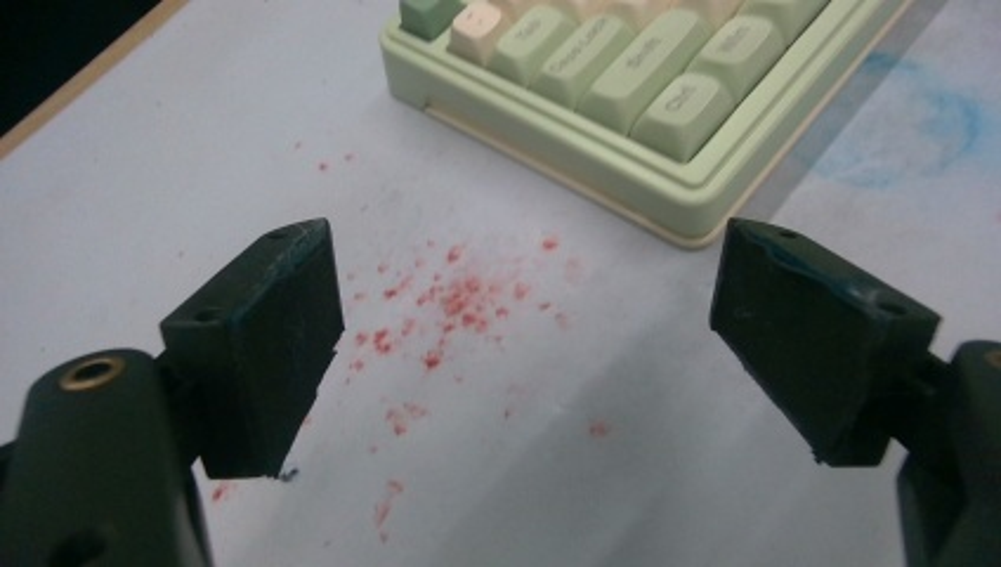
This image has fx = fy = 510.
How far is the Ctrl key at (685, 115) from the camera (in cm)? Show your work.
Actual span ~ 2.3 cm
Edge pixels: (655, 150), (715, 81)
Apparent span = sqrt((715 - 655)**2 + (150 - 81)**2) = 91 px
Depth = focal length * actual span / apparent span = 510 * 2.3 / 91 = 12.9 cm
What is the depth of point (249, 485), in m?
0.152
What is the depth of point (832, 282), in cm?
7.4
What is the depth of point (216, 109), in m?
0.262
